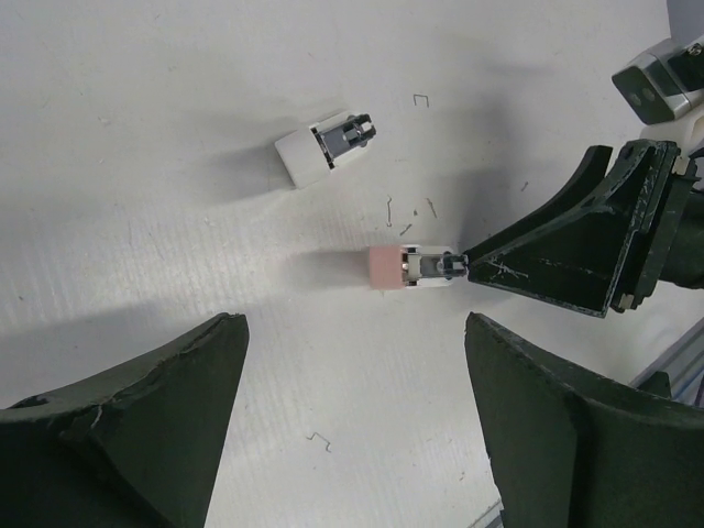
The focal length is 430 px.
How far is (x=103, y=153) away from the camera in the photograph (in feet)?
0.625

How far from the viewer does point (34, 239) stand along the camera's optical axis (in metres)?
0.176

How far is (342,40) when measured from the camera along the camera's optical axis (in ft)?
0.867

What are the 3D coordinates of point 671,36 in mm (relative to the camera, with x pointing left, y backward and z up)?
(-418, -560, 304)

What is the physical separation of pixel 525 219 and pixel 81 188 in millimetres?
261

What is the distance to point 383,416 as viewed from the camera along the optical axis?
0.895 feet

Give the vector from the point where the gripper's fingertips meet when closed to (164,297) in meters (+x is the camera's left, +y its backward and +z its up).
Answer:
(0.089, -0.054, 0.004)

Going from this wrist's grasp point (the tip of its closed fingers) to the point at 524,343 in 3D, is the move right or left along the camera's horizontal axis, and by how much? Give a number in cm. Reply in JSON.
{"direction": "right", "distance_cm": 4.3}

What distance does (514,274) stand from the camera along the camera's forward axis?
26.7 cm

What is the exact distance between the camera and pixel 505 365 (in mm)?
107

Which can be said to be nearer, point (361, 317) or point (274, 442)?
point (274, 442)

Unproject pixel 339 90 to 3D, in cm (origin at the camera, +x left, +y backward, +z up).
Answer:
(0.8, -26.1, 10.8)

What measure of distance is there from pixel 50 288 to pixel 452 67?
0.955 ft

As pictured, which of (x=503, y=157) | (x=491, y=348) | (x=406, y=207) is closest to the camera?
(x=491, y=348)

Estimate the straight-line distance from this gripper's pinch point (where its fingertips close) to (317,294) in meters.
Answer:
0.102

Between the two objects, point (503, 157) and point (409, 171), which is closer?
point (409, 171)

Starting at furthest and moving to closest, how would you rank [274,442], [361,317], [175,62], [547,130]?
[547,130] → [361,317] → [274,442] → [175,62]

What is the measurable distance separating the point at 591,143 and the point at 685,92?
0.199 m

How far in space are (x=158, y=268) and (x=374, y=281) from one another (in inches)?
4.67

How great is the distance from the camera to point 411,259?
10.38 inches

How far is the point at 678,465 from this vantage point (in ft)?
0.167

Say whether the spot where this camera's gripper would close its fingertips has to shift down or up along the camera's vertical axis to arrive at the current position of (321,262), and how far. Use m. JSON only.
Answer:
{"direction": "up", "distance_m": 0.022}

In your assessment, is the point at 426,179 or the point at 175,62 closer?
the point at 175,62

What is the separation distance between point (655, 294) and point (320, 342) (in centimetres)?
44.8

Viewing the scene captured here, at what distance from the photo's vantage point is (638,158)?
22.8cm

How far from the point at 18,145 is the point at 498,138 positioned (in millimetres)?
312

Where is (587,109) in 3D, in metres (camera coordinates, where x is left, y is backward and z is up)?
(-0.236, -0.427, 0.159)
